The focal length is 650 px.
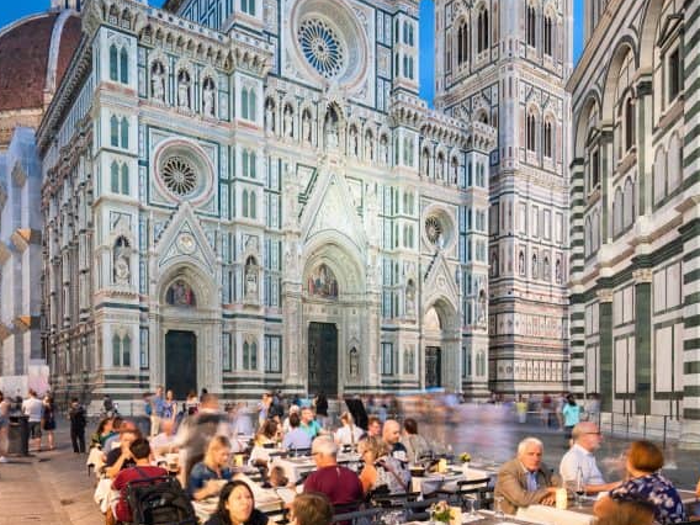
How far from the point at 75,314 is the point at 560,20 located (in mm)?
41784

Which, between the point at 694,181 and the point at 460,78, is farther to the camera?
the point at 460,78

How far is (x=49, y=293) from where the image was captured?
3962cm

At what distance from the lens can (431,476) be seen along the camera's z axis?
8567 mm

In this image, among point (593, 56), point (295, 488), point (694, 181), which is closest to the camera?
point (295, 488)

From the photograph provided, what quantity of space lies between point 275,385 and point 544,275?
80.6ft

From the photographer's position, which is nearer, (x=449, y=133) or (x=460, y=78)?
(x=449, y=133)

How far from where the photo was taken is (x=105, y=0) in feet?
96.0

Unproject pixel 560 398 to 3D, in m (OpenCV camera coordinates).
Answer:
(13.73, 8.98, 42.90)

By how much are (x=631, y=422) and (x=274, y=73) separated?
2572cm

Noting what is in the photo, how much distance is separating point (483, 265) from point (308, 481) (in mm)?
38902

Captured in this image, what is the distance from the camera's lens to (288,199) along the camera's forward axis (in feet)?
115

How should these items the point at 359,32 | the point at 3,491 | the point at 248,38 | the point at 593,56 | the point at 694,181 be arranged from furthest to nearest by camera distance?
the point at 359,32 > the point at 248,38 > the point at 593,56 > the point at 694,181 > the point at 3,491

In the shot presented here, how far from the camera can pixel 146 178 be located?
3051cm

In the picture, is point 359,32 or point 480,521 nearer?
point 480,521

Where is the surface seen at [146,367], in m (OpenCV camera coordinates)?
(-9.40, 4.85, 29.27)

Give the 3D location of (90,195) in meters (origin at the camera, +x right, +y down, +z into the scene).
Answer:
(-12.59, -3.23, 31.15)

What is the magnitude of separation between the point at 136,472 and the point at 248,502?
2.40 m

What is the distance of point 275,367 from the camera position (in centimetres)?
3336

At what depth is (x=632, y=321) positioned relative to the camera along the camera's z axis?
63.2 feet

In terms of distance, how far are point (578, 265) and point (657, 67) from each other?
8945 millimetres

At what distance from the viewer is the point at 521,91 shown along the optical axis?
48.1 meters

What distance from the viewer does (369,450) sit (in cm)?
735
